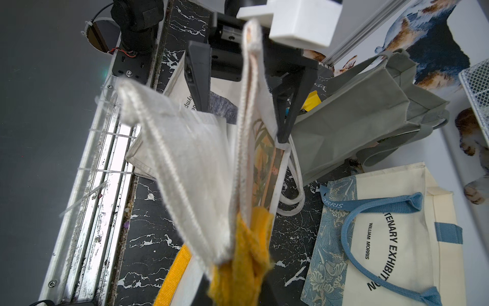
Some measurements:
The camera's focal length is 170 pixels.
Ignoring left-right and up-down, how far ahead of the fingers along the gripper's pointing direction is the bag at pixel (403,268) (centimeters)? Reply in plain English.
Ignoring sideways offset, the bag at pixel (403,268) is ahead of the fingertips along the tool axis by 12.8 centimeters.
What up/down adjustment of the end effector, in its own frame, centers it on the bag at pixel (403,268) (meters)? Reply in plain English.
The TCP, moving up or down in gripper coordinates to center on the bag at pixel (403,268), needs to go 0.215 meters down.
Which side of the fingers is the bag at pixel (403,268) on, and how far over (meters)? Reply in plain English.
The TCP must translate sideways to align with the bag at pixel (403,268), by 0.294 meters to the right.
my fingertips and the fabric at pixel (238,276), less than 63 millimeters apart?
yep
